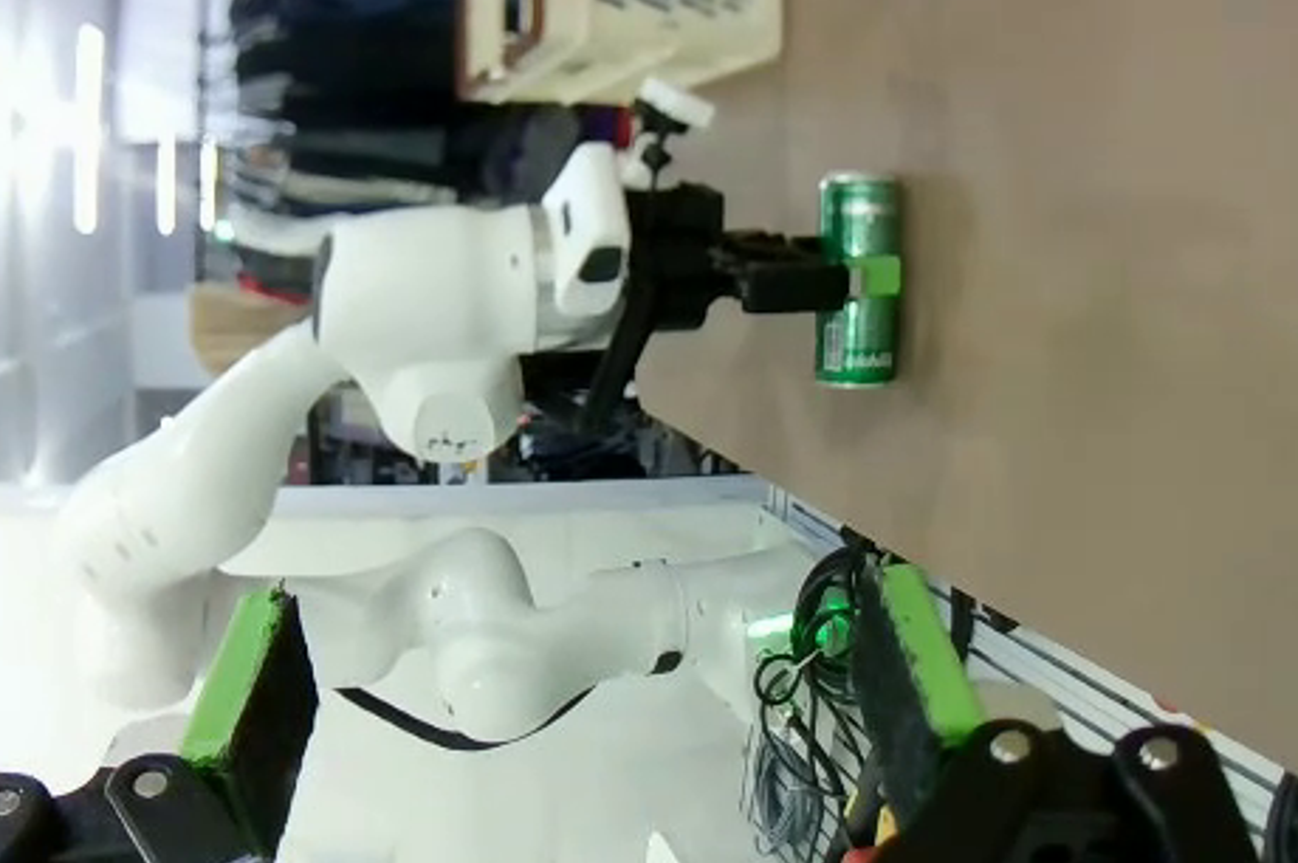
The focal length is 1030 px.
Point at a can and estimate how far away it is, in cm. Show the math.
Position in the image: (862, 317)
Endpoints: (859, 173), (859, 387)
Span in the image = 387 - 173 = 214 px
Actual span ~ 13.2 cm
Distance from the camera = focal length * actual span / span in the image = 1030 * 13.2 / 214 = 63.5 cm
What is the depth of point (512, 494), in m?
1.76
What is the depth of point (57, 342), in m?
3.13
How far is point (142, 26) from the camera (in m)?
3.71
